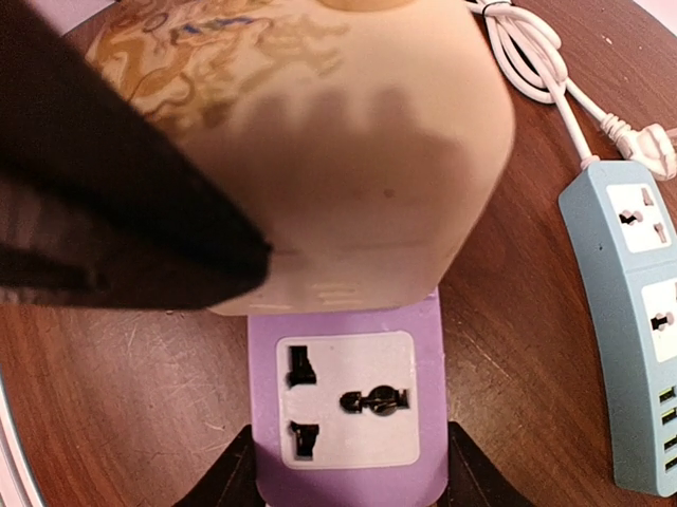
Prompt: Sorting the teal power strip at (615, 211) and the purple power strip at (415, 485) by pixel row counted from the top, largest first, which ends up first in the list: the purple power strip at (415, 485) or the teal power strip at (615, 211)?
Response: The purple power strip.

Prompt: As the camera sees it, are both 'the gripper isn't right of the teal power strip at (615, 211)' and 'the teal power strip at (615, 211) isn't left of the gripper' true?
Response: Yes.

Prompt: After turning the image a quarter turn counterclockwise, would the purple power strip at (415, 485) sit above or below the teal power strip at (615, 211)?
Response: Below.

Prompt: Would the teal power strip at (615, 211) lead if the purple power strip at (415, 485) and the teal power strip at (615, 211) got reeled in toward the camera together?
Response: No.

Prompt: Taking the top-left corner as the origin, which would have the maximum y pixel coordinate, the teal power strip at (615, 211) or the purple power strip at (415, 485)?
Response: The purple power strip.

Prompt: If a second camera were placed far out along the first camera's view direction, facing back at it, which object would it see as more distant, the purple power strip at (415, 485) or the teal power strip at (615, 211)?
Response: The purple power strip.

